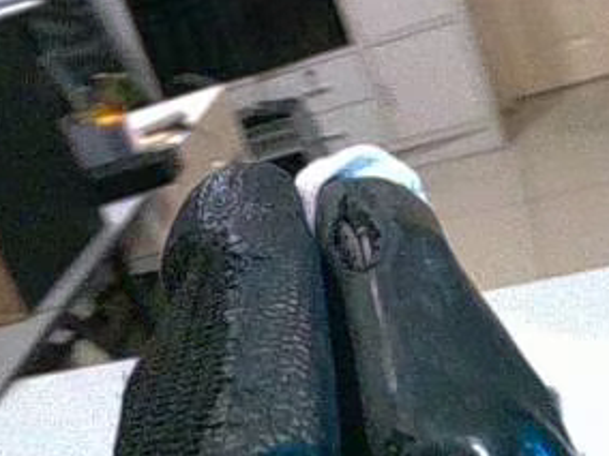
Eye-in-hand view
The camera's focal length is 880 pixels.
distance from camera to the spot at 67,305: 107.9 cm
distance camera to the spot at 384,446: 6.3 cm
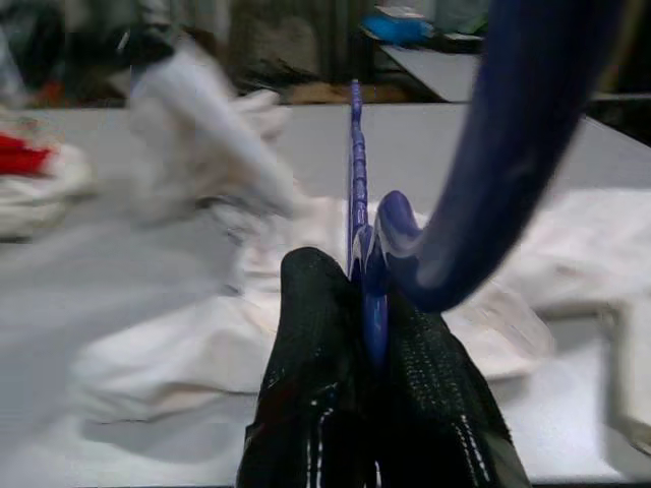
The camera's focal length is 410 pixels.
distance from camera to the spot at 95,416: 21.6 cm
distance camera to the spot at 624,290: 28.6 cm
